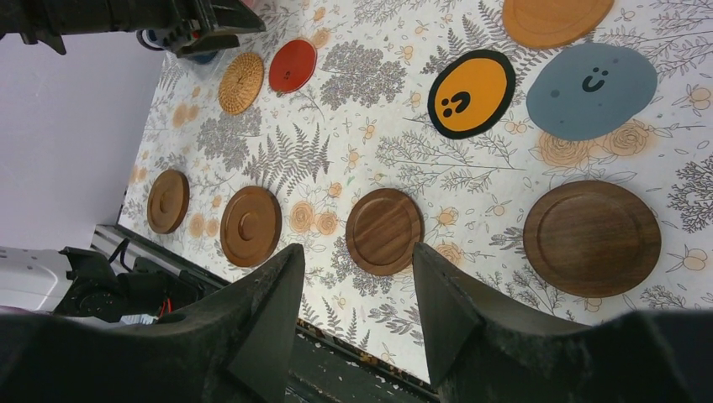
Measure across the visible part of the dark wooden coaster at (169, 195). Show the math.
True size ≈ 10.6 cm
Opposite edges: (161, 233), (174, 171)
Size in pixels = √((174 - 161)² + (233 - 171)²) = 63 px
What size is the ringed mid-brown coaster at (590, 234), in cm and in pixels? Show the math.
True size ≈ 8.9 cm
Opposite edges: (592, 180), (592, 296)
Size in pixels = 296 - 180 = 116 px
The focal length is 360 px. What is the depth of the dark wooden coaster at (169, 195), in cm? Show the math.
Distance from the camera = focal length × true size / size in pixels = 360 × 10.6 / 63 = 60.6 cm
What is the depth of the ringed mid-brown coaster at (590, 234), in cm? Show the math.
Distance from the camera = focal length × true size / size in pixels = 360 × 8.9 / 116 = 27.6 cm
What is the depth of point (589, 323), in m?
0.272
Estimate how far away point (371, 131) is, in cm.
41.1
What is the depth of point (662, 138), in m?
0.266
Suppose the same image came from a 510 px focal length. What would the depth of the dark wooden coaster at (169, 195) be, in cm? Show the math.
Distance from the camera = focal length × true size / size in pixels = 510 × 10.6 / 63 = 85.8 cm
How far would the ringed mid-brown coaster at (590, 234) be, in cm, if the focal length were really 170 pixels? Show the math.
Distance from the camera = focal length × true size / size in pixels = 170 × 8.9 / 116 = 13.0 cm
